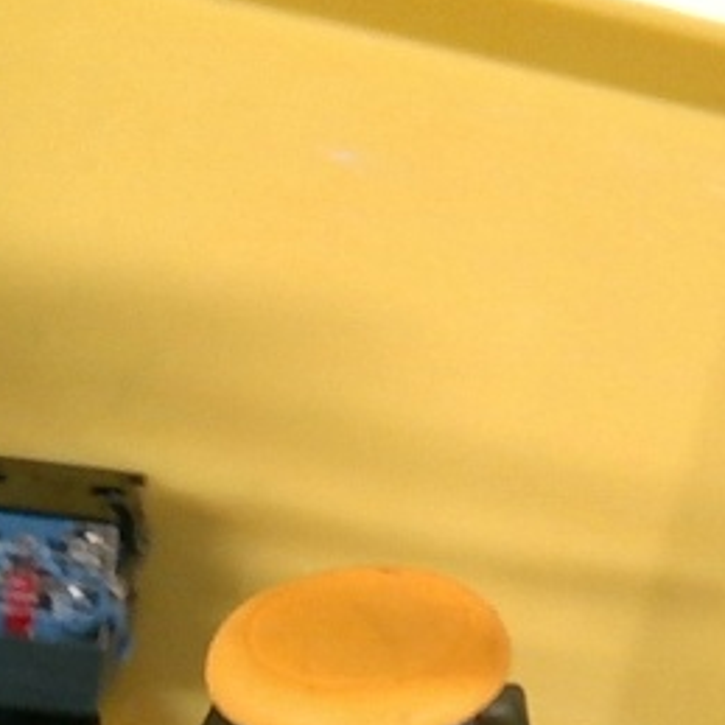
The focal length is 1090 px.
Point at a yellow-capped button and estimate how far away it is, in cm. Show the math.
Pixel: (359, 662)
Edges: (205, 662), (510, 662)
Size in the image = 510 - 205 = 305 px
Actual size ~ 3.9 cm
Distance = focal length * actual size / size in the image = 1090 * 3.9 / 305 = 13.9 cm
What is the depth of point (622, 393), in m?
0.222
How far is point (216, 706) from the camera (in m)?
0.149
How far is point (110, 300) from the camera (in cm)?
21.2
